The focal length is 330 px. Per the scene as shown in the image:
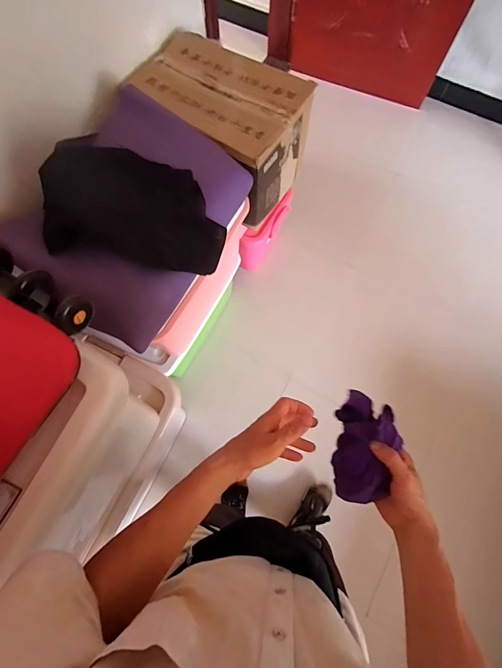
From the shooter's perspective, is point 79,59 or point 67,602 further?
point 79,59

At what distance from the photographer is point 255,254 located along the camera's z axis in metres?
1.308

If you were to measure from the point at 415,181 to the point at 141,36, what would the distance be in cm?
173.1

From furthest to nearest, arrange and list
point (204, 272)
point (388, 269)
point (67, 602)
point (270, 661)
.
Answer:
point (388, 269)
point (204, 272)
point (67, 602)
point (270, 661)

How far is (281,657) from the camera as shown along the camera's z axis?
0.278 m

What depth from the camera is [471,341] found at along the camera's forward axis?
1.892m

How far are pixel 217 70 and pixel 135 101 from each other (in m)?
0.324

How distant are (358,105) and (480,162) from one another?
0.744 meters

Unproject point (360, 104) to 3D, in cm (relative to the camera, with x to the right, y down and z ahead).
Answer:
(63.2, -132.4, 192.4)

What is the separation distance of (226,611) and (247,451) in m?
0.152

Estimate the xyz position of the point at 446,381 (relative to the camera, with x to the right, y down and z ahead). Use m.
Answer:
(1.177, 0.283, 2.009)

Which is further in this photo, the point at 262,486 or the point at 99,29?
the point at 262,486

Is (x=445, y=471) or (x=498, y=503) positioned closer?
(x=498, y=503)

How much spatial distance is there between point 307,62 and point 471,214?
4.022 ft

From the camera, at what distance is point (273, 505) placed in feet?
3.953

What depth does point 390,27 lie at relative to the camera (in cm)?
154.8

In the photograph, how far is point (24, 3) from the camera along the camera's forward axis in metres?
0.669

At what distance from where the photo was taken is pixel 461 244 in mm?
1941

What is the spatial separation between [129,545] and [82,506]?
345 mm

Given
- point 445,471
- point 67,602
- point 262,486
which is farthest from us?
point 445,471

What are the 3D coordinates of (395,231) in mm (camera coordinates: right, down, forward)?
(957, -678, 2210)

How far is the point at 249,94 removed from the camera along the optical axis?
91.7 centimetres

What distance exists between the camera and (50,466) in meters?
0.449
